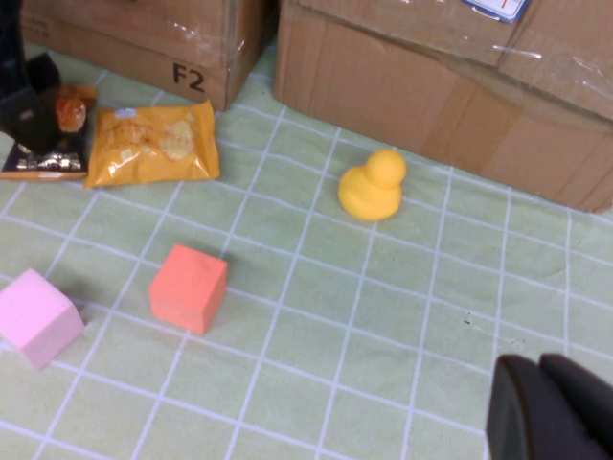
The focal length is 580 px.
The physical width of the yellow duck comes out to 4 centimeters.
